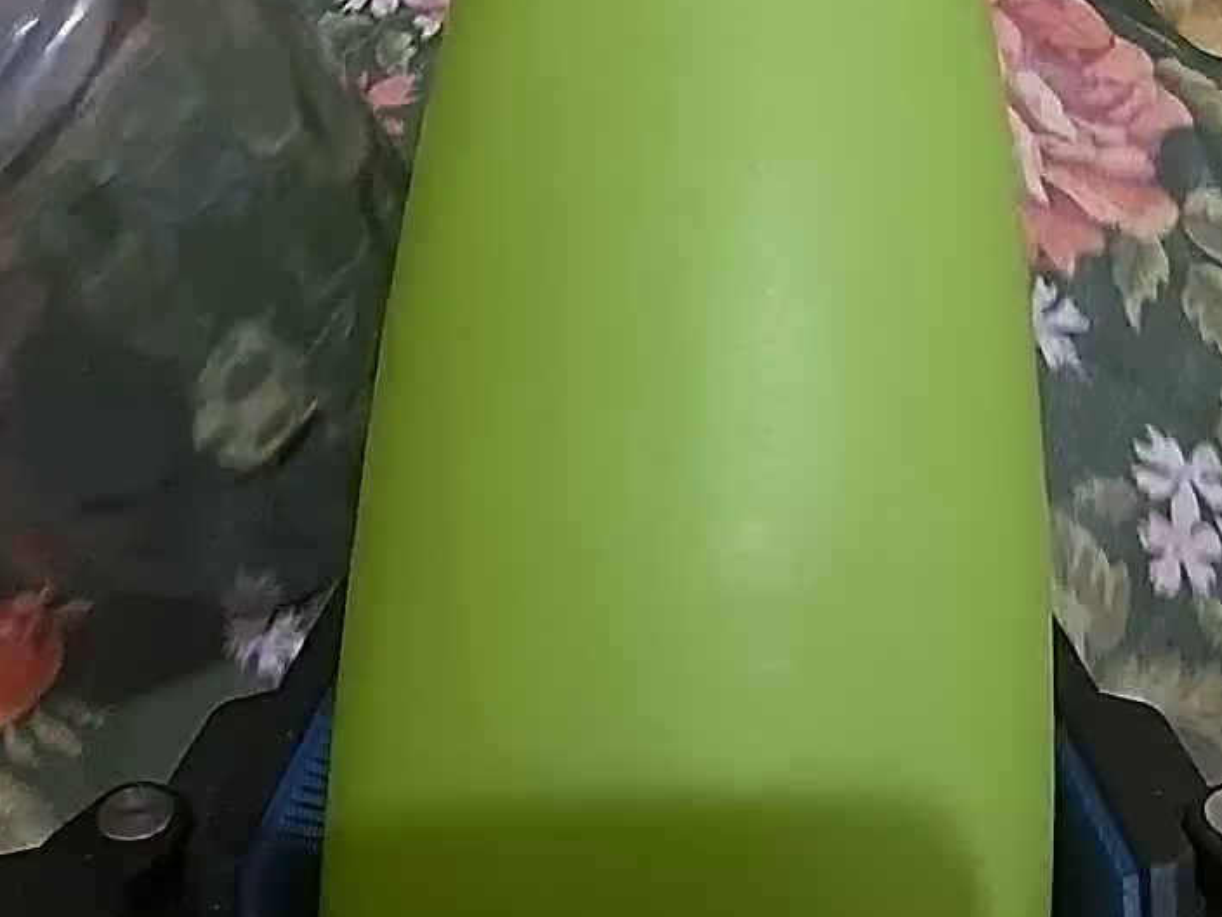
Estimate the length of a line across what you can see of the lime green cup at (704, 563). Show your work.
True span ≈ 5.6 cm
Edge pixels: (356, 553), (1045, 574)
Span in pixels = √((1045 − 356)² + (574 − 553)²) = 689 px
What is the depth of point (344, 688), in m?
0.083
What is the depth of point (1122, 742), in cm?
8.3
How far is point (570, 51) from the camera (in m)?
0.090
